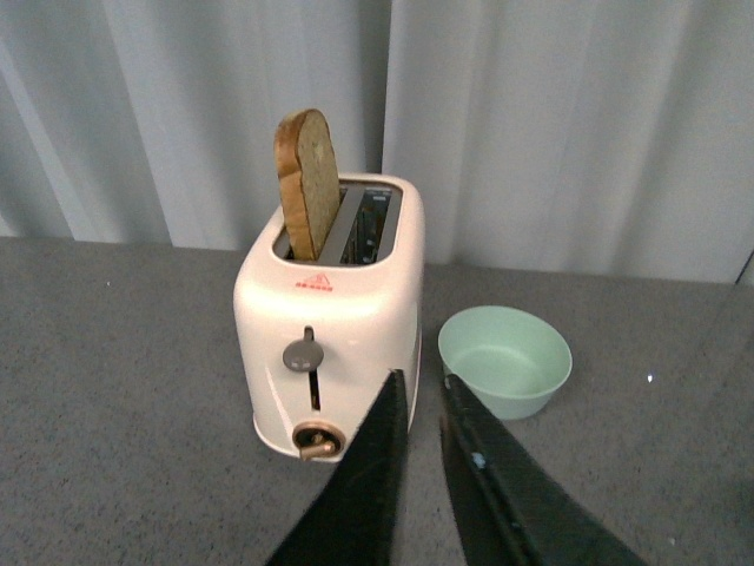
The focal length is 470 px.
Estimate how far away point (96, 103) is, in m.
0.571
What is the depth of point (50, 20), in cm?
51.4
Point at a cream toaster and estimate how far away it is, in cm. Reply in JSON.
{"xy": [325, 324], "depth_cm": 28.7}
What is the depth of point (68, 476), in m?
0.366
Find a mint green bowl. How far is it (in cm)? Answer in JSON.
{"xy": [511, 359], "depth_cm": 48.3}
